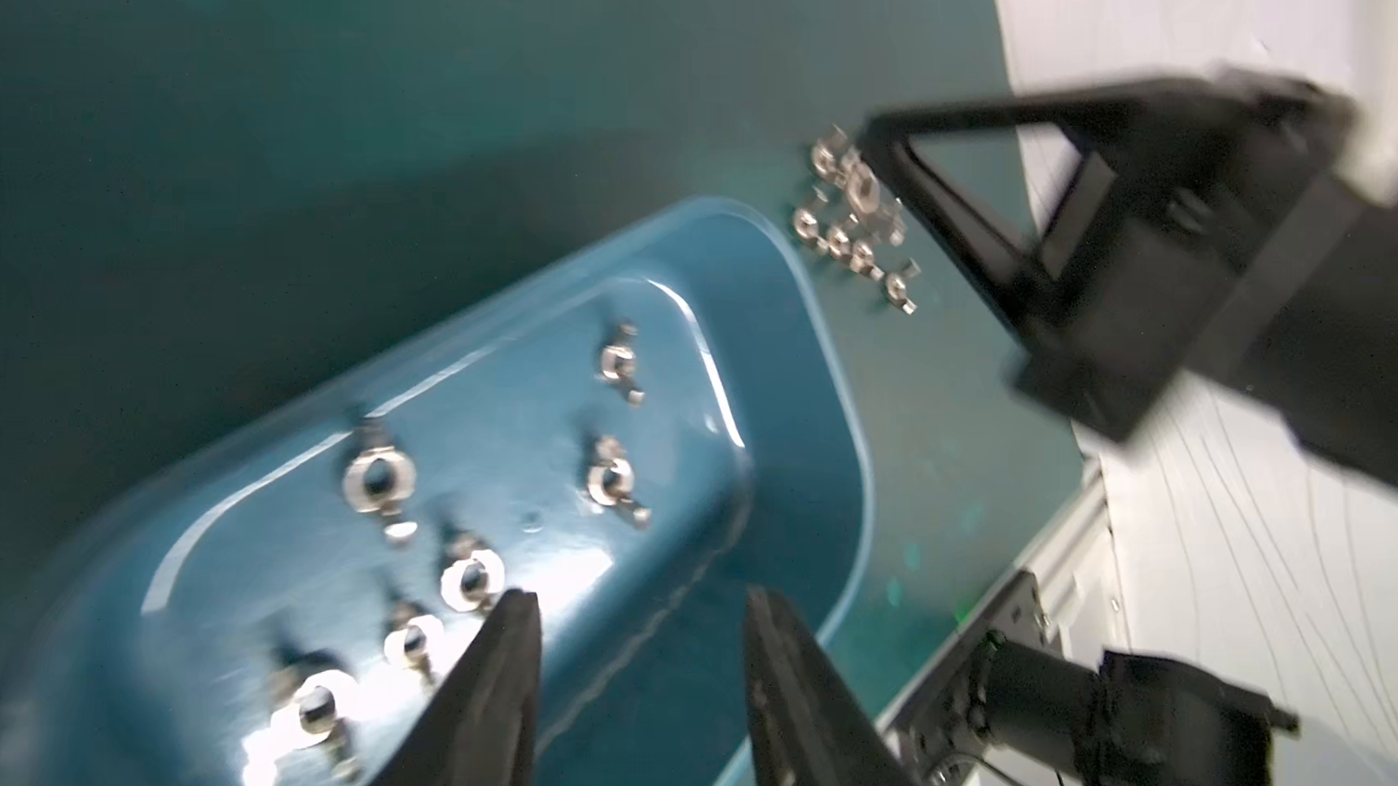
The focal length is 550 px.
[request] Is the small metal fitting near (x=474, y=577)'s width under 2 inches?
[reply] Yes.
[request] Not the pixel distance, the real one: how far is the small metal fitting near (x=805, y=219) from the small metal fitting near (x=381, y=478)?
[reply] Around 9.7 inches.
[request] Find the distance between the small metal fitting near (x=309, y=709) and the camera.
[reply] Around 6.5 inches.
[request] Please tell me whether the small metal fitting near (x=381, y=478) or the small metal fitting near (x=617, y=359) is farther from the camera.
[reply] The small metal fitting near (x=617, y=359).
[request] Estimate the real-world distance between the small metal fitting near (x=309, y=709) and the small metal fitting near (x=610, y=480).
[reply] Around 4.7 inches.
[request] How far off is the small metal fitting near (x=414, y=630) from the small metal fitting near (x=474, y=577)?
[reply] Around 0.9 inches.
